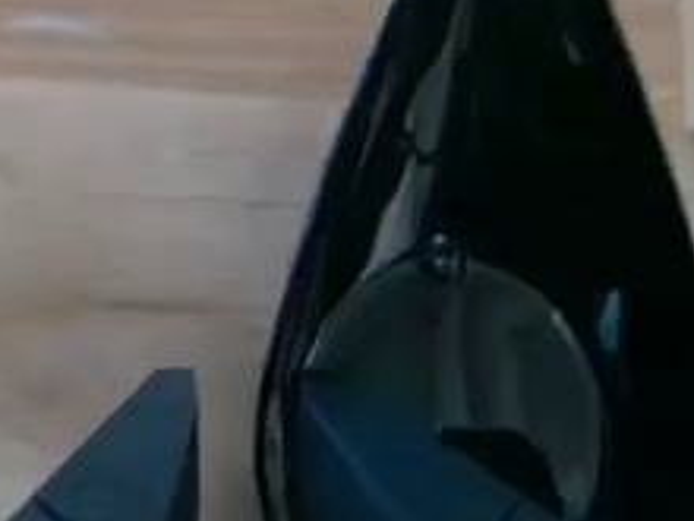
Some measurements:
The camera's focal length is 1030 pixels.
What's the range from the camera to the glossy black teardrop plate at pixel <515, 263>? The glossy black teardrop plate at pixel <515, 263> sits about 11.7 centimeters away.
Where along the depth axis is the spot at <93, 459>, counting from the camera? About 8.0 centimeters from the camera.
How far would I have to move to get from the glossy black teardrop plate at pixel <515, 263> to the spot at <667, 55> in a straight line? Straight line: 4.2 centimeters.
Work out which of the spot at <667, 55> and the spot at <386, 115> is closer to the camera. It looks like the spot at <386, 115> is nearer.
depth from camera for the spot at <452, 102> It's 11.4 centimeters away.
